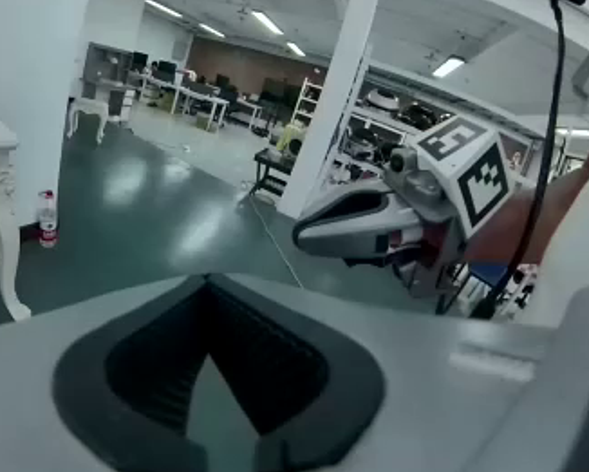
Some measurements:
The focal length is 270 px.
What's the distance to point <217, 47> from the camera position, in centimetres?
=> Roughly 475.9 centimetres
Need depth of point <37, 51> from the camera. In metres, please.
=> Roughly 0.601 metres
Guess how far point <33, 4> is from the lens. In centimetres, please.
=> Roughly 46.1 centimetres
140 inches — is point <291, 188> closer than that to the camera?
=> Yes
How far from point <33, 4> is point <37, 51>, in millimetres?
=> Roughly 209 millimetres
